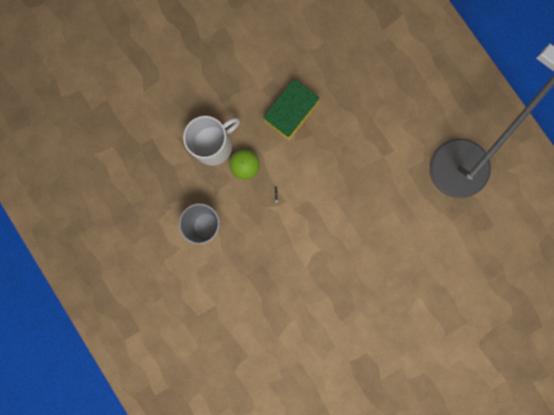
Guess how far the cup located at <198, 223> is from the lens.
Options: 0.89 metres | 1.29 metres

1.29 metres

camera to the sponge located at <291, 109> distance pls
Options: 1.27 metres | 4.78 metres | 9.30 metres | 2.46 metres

1.27 metres

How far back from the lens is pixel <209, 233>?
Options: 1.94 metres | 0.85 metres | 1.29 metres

1.29 metres

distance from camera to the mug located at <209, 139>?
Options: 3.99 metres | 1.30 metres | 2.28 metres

1.30 metres

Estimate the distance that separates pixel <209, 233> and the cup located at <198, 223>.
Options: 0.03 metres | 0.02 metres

0.03 metres

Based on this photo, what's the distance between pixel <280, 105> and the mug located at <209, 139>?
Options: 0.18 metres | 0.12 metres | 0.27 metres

0.18 metres

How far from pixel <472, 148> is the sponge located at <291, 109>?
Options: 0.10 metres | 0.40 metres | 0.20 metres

0.40 metres

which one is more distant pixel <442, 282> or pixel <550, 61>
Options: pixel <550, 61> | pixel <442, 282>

pixel <442, 282>

